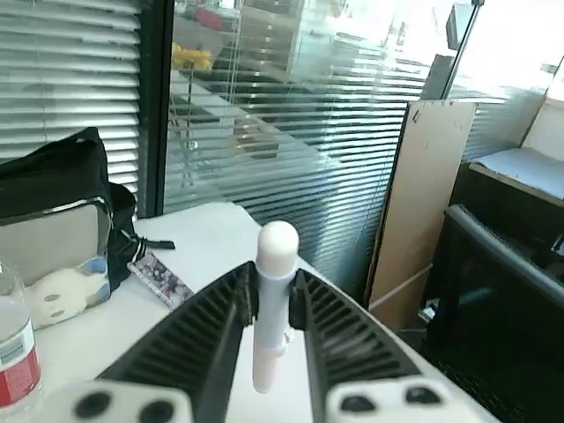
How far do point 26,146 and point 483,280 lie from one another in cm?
75.3

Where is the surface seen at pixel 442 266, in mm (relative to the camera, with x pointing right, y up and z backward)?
(656, -238, -1733)

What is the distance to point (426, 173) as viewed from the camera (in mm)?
1327

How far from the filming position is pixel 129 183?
2.476 feet

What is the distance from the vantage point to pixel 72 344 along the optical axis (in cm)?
50.7

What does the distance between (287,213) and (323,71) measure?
0.39m

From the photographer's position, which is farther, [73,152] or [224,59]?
[224,59]

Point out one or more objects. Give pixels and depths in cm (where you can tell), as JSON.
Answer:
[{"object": "white pen", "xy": [274, 352]}, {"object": "blinds", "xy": [264, 115], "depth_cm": 90.5}]

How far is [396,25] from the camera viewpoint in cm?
101.7

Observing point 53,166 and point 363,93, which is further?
point 363,93

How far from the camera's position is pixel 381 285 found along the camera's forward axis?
4.624 feet

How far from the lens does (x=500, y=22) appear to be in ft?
4.30

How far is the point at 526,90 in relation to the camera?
1699 millimetres

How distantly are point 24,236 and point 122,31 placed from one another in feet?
1.21

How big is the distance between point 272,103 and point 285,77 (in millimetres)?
63

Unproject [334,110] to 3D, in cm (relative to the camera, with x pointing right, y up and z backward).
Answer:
(11.1, 26.4, -103.7)

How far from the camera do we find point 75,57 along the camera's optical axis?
0.60 m

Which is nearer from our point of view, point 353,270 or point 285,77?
point 285,77
